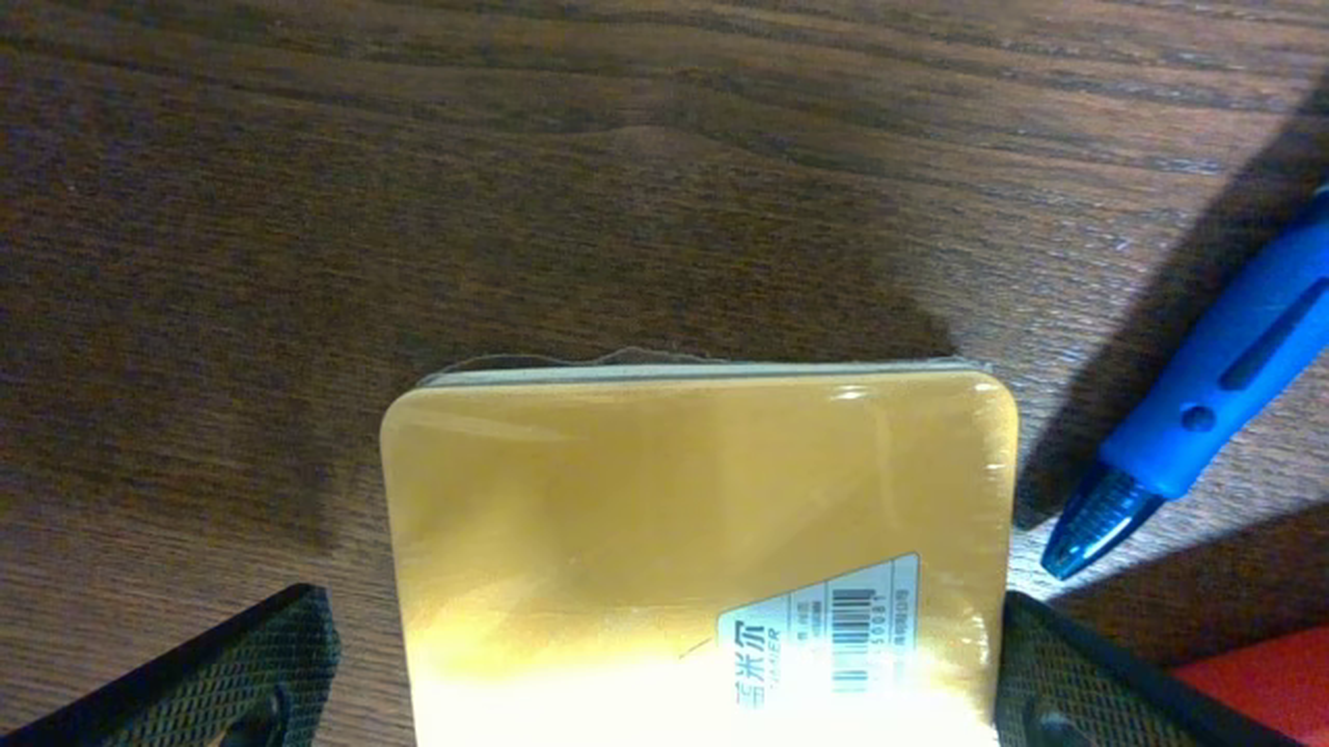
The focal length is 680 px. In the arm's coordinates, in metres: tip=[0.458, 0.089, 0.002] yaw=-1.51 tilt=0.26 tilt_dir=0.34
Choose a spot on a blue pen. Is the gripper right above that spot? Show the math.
Blue pen: pixel (1257, 339)
Spot straight below the gripper: (657, 618)
Gap right in the picture ≈ 0.075 m
Gap up in the picture ≈ 0.041 m
Picture right, in the arm's axes = (cos(yaw), sin(yaw)) = (cos(-1.51), sin(-1.51)) = (0.061, -0.998)
Picture up, in the arm's axes = (-sin(yaw), cos(yaw)) = (0.998, 0.061)
Move = gap right × picture right + gap up × picture up = 0.075 × (0.061, -0.998) + 0.041 × (0.998, 0.061) = (0.045, -0.072) m
Target = tip + move = (0.458, 0.089) + (0.045, -0.072) = (0.503, 0.017) m
Length of the move = √(0.045² + (-0.072)²) = 0.085 m
Lined up (within 0.02 m)? 0.085 ≥ 0.02, so no
